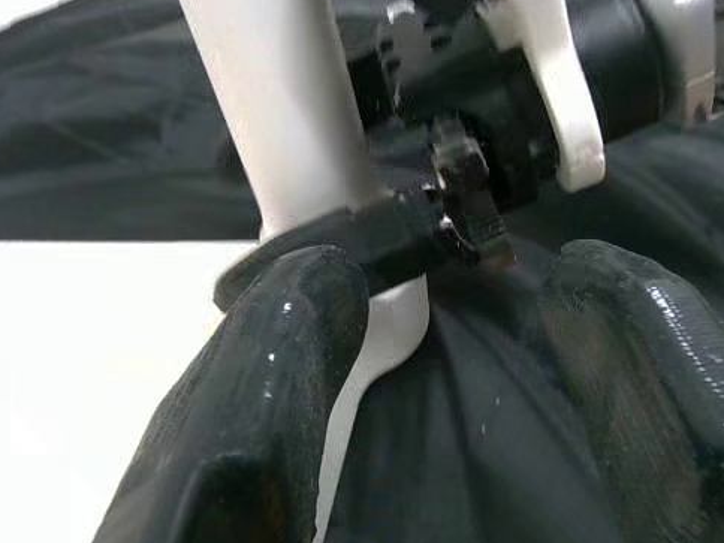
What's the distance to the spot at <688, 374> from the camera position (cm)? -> 6.0 cm
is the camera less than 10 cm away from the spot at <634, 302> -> Yes
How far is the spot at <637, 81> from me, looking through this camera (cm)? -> 13.7 cm
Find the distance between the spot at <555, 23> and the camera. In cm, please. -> 12.1 cm
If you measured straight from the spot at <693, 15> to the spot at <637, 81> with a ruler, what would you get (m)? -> 0.018 m
